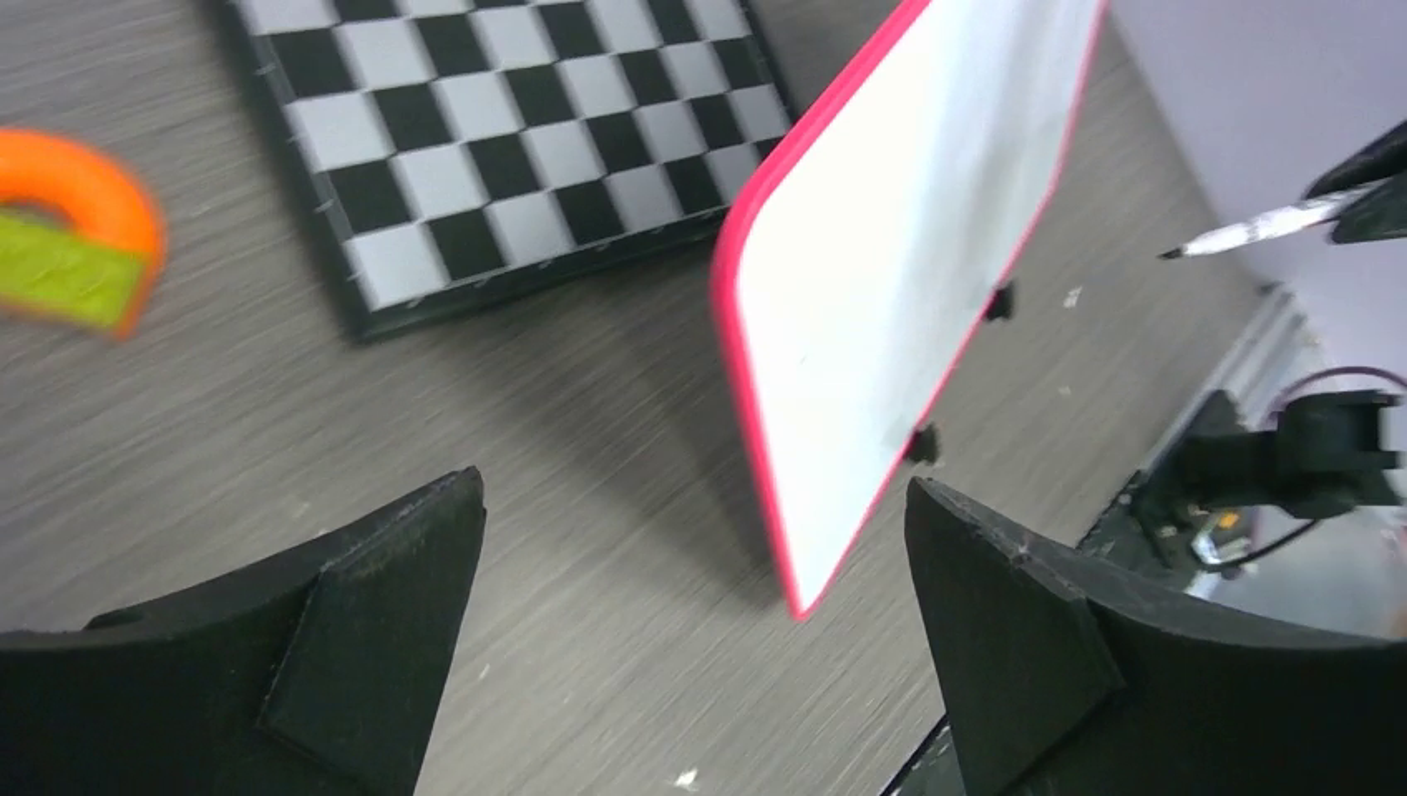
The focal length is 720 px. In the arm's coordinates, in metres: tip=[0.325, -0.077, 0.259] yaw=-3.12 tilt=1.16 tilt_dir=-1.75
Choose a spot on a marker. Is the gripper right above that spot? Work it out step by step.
Marker: at (1306, 214)
Going straight down, the gripper lands at: (493, 544)
Gap right in the picture: about 0.229 m
Gap up in the picture: about 0.107 m
Picture right, in the arm's axes = (cos(yaw), sin(yaw)) = (cos(-3.12), sin(-3.12)) = (-1.000, -0.022)
Picture up, in the arm's axes = (-sin(yaw), cos(yaw)) = (0.022, -1.000)
Move = gap right * picture right + gap up * picture up = 0.229 * (-1.000, -0.022) + 0.107 * (0.022, -1.000) = (-0.227, -0.112) m
Target = tip + move = (0.325, -0.077) + (-0.227, -0.112) = (0.098, -0.189) m
Distance to move = sqrt((-0.227)^2 + (-0.112)^2) = 0.253 m
Lined up (within 0.02 m)? 0.253 >= 0.02, so no
